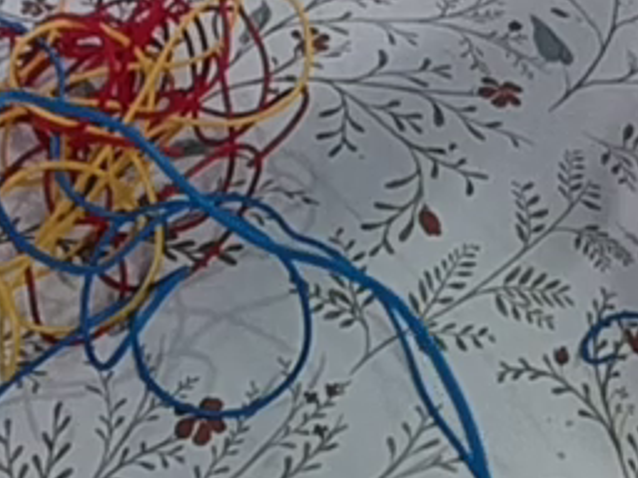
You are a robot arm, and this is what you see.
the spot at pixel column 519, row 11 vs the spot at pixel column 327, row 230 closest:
the spot at pixel column 327, row 230
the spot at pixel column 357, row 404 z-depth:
22.8 centimeters
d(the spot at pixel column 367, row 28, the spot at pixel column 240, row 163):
9.4 centimeters
